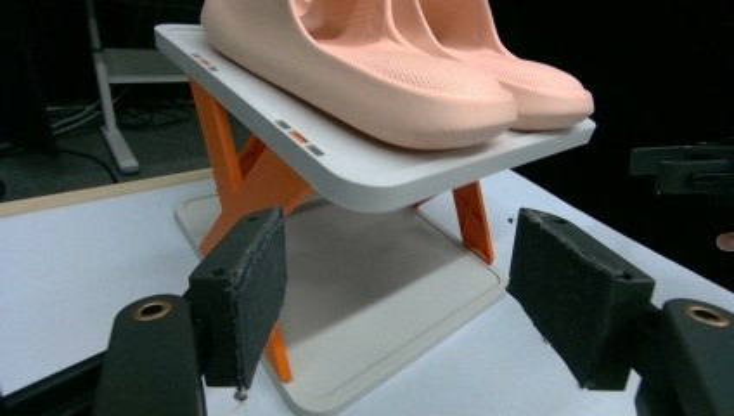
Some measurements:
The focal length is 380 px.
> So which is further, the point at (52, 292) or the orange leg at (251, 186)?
The point at (52, 292)
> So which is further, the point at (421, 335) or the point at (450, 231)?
The point at (450, 231)
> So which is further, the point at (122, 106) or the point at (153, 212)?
The point at (122, 106)
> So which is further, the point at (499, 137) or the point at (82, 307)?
The point at (82, 307)
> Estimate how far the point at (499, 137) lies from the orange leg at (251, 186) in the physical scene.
14.1 cm
